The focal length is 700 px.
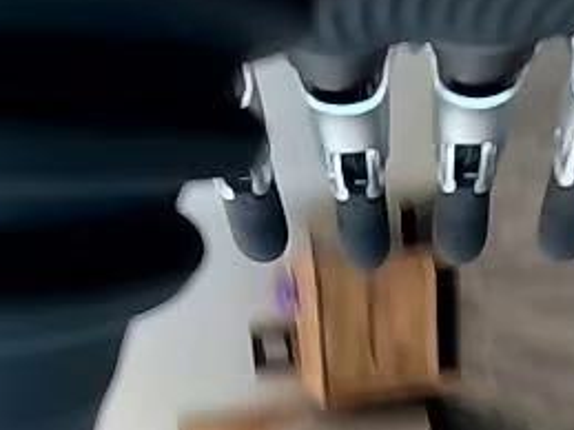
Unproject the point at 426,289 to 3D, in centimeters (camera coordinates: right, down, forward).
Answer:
(35.0, 18.2, 173.4)

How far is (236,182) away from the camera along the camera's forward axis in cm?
15.6

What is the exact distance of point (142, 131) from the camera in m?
0.076

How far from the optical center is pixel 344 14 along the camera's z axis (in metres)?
0.090

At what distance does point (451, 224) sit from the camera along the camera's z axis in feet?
0.702

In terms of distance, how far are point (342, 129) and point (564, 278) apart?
1.228 m

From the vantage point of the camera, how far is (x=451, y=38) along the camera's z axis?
0.317ft

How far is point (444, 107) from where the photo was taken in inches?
5.88

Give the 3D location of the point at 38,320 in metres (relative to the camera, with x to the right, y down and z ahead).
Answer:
(-0.028, 0.012, 0.082)

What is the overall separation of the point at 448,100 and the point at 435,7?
2.30 inches

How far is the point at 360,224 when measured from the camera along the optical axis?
22.4 centimetres

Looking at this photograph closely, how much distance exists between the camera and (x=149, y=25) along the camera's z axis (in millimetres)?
71

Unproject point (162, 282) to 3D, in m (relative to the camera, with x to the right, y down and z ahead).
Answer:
(-0.016, 0.009, 0.092)

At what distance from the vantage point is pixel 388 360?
1.690 meters
